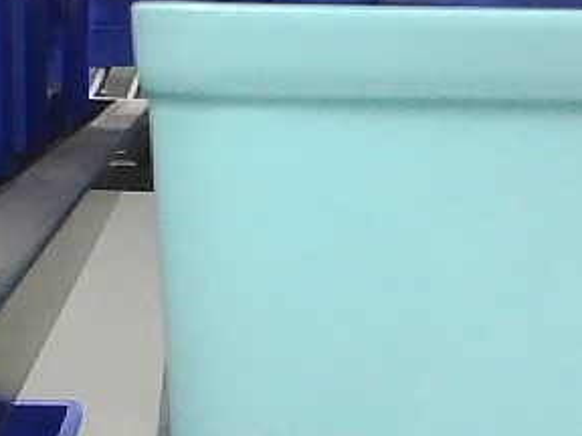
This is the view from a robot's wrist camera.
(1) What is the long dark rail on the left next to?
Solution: It runs next to the dark blue plastic containers at the upper left.
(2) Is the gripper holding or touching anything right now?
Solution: No gripper fingers are visible, so nothing can be seen being held or touched.
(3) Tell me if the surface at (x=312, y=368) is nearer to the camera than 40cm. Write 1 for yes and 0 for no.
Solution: 1
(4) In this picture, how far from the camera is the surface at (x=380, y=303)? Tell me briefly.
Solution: Looks like 21.6cm.
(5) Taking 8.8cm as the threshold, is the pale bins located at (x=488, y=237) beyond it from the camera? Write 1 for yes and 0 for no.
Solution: 1
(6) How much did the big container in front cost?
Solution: The photo can't tell its price.
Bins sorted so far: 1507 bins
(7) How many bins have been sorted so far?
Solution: 1507 bins
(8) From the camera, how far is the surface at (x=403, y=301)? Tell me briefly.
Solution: Around 21.6cm.
